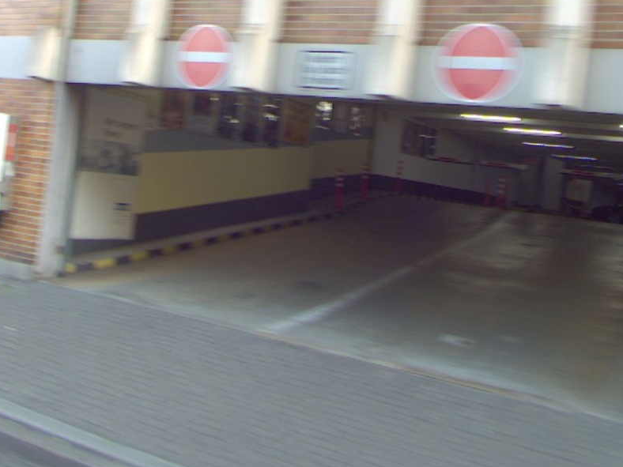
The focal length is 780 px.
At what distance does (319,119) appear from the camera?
47.9ft

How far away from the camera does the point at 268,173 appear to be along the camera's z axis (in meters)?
13.2

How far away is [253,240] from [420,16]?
6116 millimetres

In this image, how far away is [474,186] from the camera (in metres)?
27.0

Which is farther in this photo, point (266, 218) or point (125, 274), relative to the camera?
point (266, 218)

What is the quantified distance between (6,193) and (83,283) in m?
1.25

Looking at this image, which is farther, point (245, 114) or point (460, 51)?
point (245, 114)

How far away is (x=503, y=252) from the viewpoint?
12.4m

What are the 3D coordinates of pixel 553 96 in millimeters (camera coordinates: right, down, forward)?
(1704, -940, 5638)

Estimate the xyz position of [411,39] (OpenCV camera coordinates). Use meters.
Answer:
(0.80, -1.50, 6.30)

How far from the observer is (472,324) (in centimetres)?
820

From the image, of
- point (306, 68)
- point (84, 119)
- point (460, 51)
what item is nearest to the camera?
point (460, 51)

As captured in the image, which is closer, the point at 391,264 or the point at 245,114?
the point at 391,264

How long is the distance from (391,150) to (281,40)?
44.8 feet

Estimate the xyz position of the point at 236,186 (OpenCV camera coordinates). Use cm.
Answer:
(-121, -73, 1241)

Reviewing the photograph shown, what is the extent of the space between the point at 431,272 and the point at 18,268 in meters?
5.28

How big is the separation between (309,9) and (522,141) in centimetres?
1941

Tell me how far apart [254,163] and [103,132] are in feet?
12.1

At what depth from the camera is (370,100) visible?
6.56 metres

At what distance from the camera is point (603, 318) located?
28.9ft

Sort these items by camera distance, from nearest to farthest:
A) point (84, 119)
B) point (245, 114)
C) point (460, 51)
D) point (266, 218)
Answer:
point (460, 51) < point (84, 119) < point (245, 114) < point (266, 218)

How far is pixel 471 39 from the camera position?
20.1 feet

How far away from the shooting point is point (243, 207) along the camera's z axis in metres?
12.7
